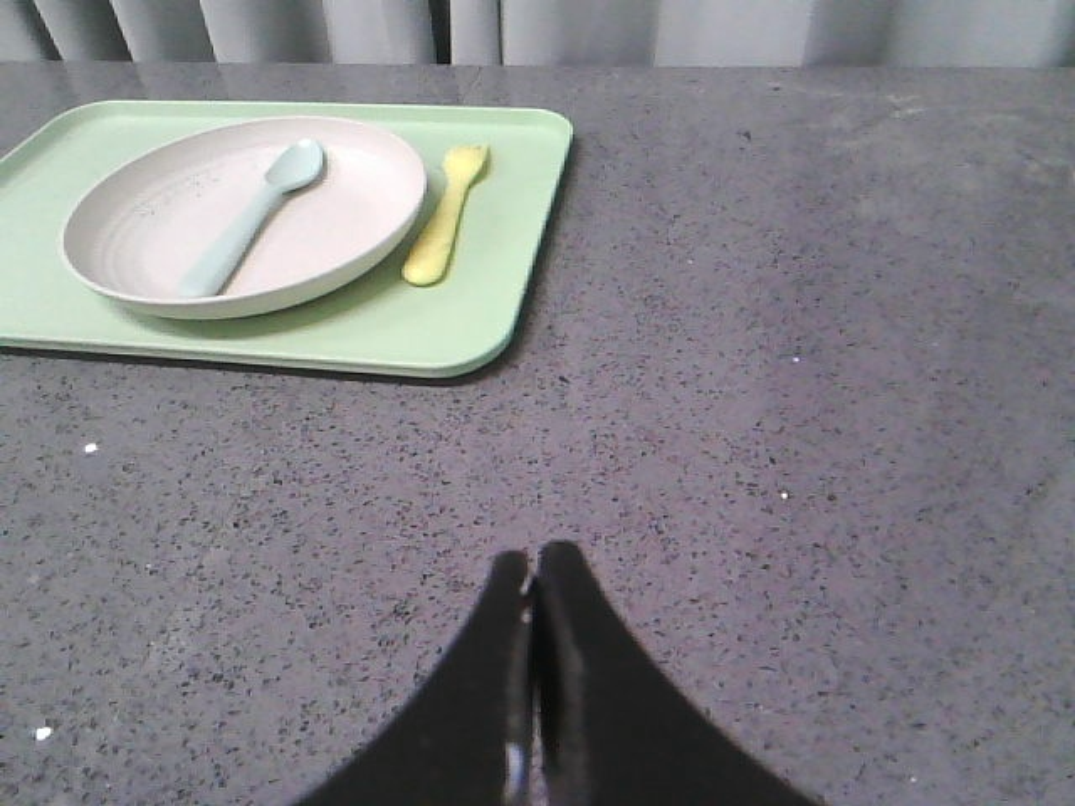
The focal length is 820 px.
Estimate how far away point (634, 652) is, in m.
0.085
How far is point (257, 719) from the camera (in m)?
0.270
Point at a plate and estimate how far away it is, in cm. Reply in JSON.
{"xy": [146, 222], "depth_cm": 48.9}
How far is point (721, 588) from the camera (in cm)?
29.4
